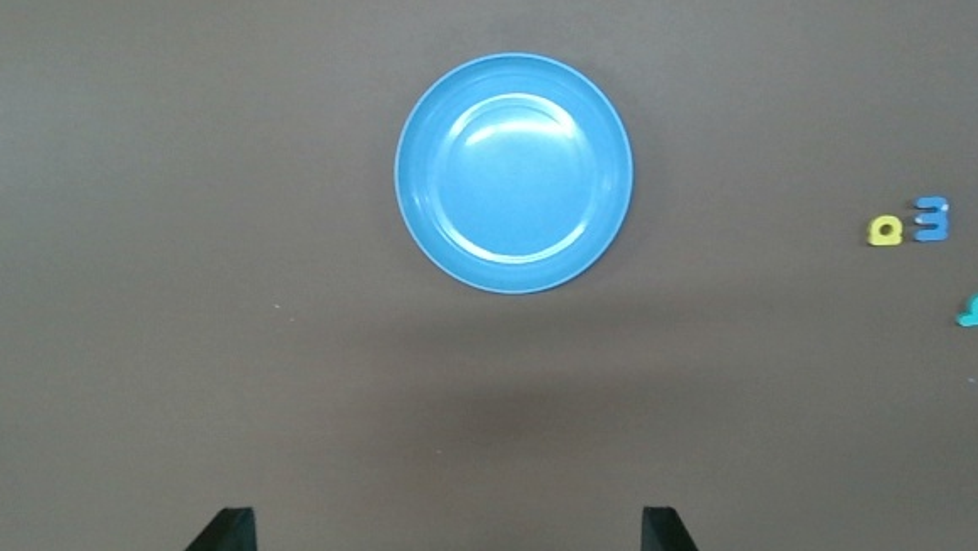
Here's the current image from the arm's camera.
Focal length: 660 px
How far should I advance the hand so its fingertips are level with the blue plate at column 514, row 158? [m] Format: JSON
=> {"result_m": 0.405}
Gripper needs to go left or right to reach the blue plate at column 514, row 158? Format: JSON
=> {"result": "right"}
